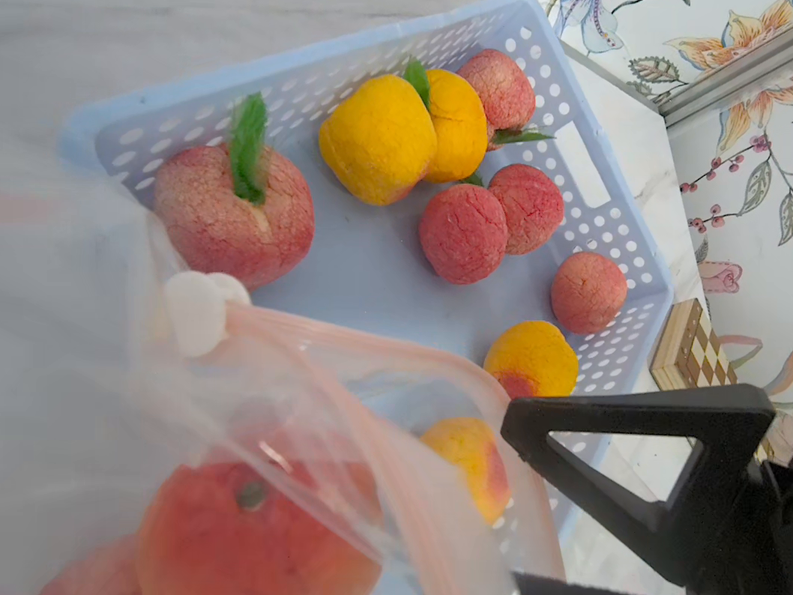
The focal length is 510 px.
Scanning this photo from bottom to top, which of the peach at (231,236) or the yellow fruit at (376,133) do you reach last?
the yellow fruit
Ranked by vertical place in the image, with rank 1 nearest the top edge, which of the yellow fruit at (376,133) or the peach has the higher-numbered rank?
the peach
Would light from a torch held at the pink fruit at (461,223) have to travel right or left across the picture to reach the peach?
left
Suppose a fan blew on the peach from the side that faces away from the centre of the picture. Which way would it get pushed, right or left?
right
